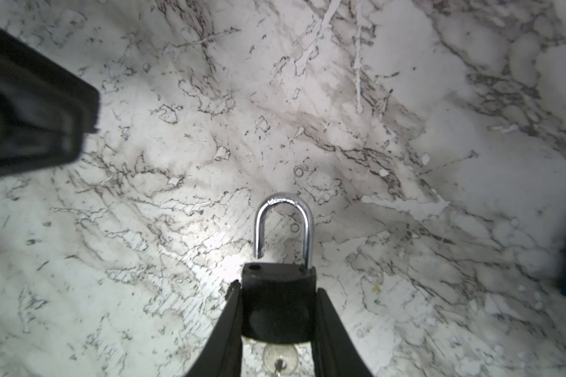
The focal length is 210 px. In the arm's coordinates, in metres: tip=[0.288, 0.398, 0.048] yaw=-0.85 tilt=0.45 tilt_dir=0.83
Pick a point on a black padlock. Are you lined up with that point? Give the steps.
Black padlock: at (278, 303)
Going straight down, the gripper lands at: (280, 301)
Error right in the image ~ 0.000 m
Error up in the image ~ 0.004 m
Image right, in the arm's axes = (cos(yaw), sin(yaw)) = (cos(-0.85), sin(-0.85)) = (0.660, -0.751)
Image up, in the arm's axes = (-sin(yaw), cos(yaw)) = (0.751, 0.660)
Move = error right * image right + error up * image up = 0.000 * (0.660, -0.751) + 0.004 * (0.751, 0.660) = (0.003, 0.003) m
New position = tip + move = (0.288, 0.398) + (0.003, 0.003) = (0.291, 0.401) m
Distance to move = sqrt(0.003**2 + 0.003**2) = 0.004 m
Lined up (within 0.02 m)? 0.004 < 0.02, so yes
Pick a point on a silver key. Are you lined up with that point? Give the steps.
Silver key: at (280, 357)
Going straight down, the gripper lands at: (280, 301)
Error right in the image ~ 0.000 m
Error up in the image ~ -0.018 m
Image right, in the arm's axes = (cos(yaw), sin(yaw)) = (cos(-0.85), sin(-0.85)) = (0.660, -0.751)
Image up, in the arm's axes = (-sin(yaw), cos(yaw)) = (0.751, 0.660)
Move = error right * image right + error up * image up = 0.000 * (0.660, -0.751) + (-0.018) * (0.751, 0.660) = (-0.014, -0.012) m
New position = tip + move = (0.288, 0.398) + (-0.014, -0.012) = (0.274, 0.386) m
Distance to move = sqrt((-0.014)**2 + (-0.012)**2) = 0.018 m
Lined up (within 0.02 m)? 0.018 < 0.02, so yes
